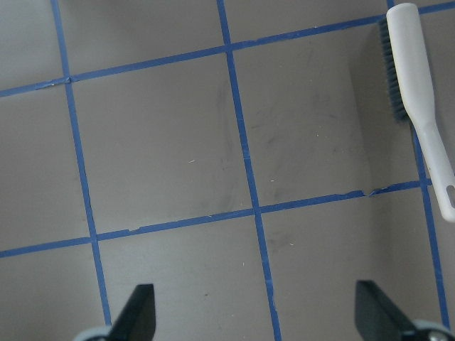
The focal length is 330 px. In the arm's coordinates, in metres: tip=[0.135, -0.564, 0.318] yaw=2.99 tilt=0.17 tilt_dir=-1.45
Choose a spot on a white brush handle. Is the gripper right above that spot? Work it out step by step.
White brush handle: at (438, 163)
Spot straight below the gripper: (250, 223)
Error right in the picture ≈ 0.227 m
Error up in the picture ≈ 0.075 m
Picture right, in the arm's axes = (cos(yaw), sin(yaw)) = (cos(2.99), sin(2.99)) = (-0.989, 0.151)
Picture up, in the arm's axes = (-sin(yaw), cos(yaw)) = (-0.151, -0.989)
Move = error right * picture right + error up * picture up = 0.227 * (-0.989, 0.151) + 0.075 * (-0.151, -0.989) = (-0.236, -0.040) m
Goal = tip + move = (0.135, -0.564) + (-0.236, -0.040) = (-0.101, -0.604) m
Length of the move = sqrt((-0.236)^2 + (-0.040)^2) = 0.239 m
Lined up (within 0.02 m)? 0.239 >= 0.02, so no
